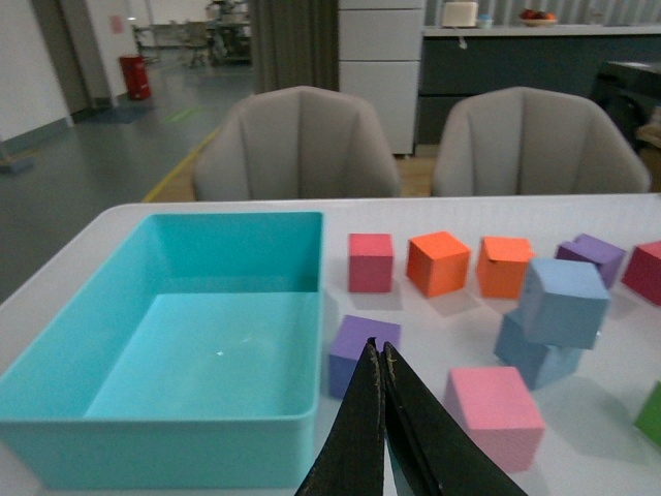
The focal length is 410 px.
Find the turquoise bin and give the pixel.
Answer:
[156,444]

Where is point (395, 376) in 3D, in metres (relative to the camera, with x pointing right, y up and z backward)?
(0.013, -0.025, -0.084)

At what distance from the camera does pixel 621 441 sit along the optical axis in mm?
370

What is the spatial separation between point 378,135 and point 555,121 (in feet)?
1.456

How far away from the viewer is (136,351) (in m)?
0.472

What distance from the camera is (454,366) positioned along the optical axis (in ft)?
1.481

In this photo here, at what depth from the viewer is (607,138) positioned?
3.147 ft

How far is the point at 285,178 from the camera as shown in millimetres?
1034

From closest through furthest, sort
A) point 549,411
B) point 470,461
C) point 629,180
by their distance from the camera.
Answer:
point 470,461 → point 549,411 → point 629,180

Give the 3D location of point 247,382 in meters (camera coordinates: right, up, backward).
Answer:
(-0.087, -0.135, -0.433)

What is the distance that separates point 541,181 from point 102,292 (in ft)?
3.268

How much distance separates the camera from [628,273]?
561mm

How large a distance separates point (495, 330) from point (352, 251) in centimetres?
20.0

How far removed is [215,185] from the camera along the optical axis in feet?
3.118

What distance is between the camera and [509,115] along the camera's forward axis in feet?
3.291

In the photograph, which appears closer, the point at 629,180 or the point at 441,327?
the point at 441,327

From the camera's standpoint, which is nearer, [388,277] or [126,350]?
[126,350]

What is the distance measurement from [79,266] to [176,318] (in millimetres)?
228
